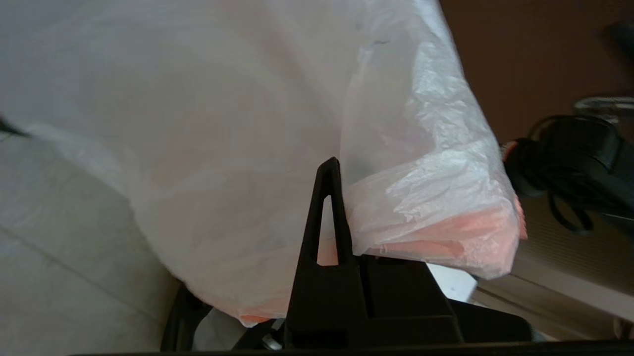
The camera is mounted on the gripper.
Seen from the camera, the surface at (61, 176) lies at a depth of 512 mm.
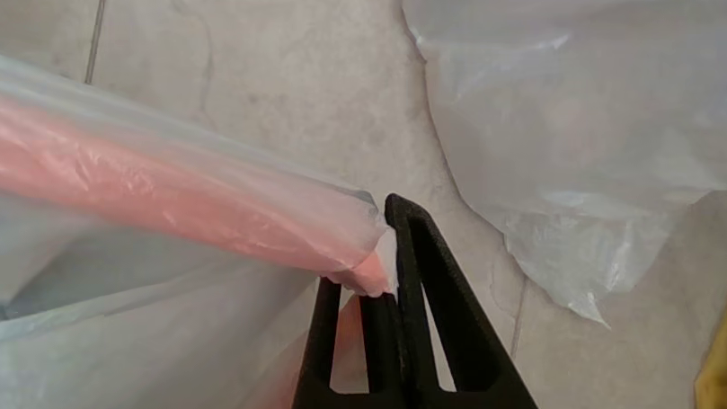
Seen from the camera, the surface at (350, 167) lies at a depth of 374 mm.
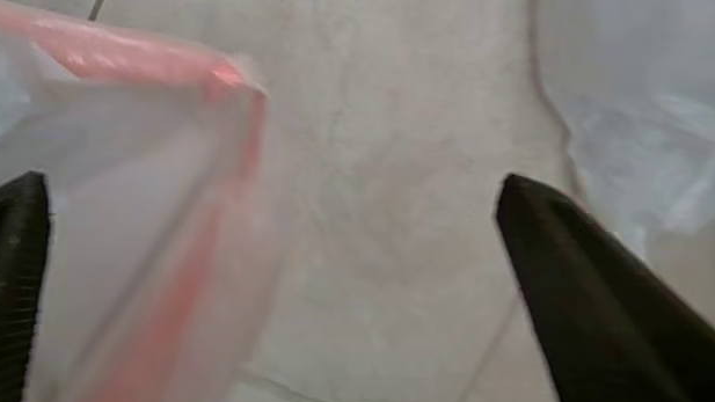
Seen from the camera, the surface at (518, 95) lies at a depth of 461 mm.
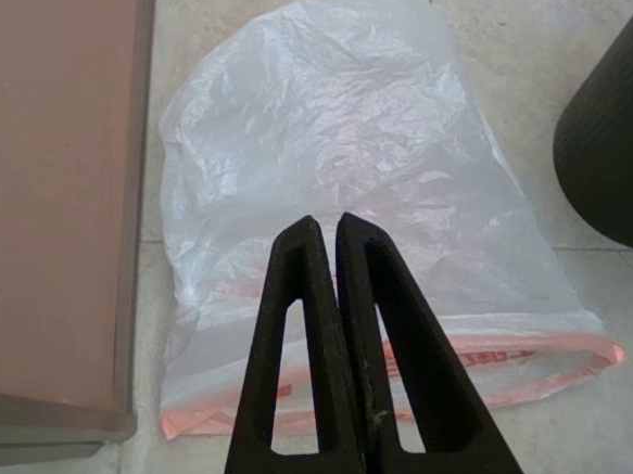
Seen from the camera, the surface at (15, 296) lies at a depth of 393 mm.
